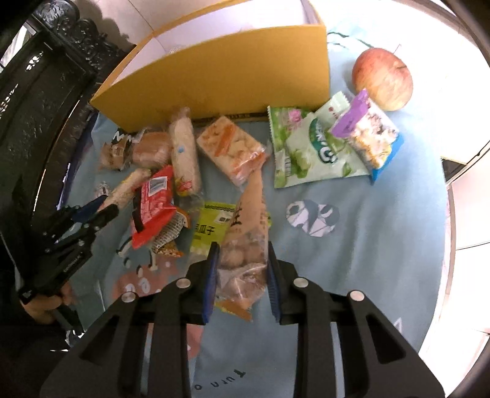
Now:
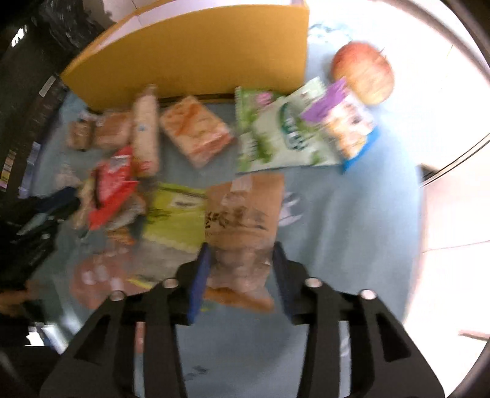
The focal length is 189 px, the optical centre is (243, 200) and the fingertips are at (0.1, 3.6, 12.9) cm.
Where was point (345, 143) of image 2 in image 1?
[373, 154]
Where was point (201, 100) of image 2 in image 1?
[234, 120]
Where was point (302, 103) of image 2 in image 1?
[330, 118]
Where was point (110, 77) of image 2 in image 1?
[142, 100]
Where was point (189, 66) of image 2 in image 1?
[220, 88]
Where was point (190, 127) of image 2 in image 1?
[227, 148]
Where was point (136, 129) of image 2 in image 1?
[175, 151]
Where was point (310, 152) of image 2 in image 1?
[342, 164]
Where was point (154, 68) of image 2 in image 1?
[183, 91]
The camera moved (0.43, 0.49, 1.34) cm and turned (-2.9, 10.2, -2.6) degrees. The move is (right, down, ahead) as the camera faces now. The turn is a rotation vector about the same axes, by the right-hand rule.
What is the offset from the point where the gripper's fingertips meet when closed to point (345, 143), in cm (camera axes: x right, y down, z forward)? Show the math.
Same point in image 1: (373, 154)
Lens distortion: too large to triangulate
Depth by eye ≈ 13.5 cm
Right of the camera ≈ 8.5 cm
Down from the camera ≈ -4.7 cm
From the fingertips = (right, down, depth) − fingertips = (8.5, -4.7, 13.5) − (0.1, 3.6, 12.9) = (8.4, -8.3, 0.6) cm
If I closed now, would that point be between the fingertips? no
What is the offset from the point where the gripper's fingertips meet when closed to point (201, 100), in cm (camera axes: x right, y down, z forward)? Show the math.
Same point in image 1: (234, 120)
Lens distortion: too large to triangulate
Depth by eye ≈ 19.4 cm
Right of the camera ≈ -4.8 cm
Down from the camera ≈ -11.6 cm
From the fingertips = (right, down, depth) − fingertips = (-4.8, -11.6, 19.4) − (0.1, 3.6, 12.9) = (-4.9, -15.2, 6.5) cm
If I closed now, would that point be between the fingertips? no
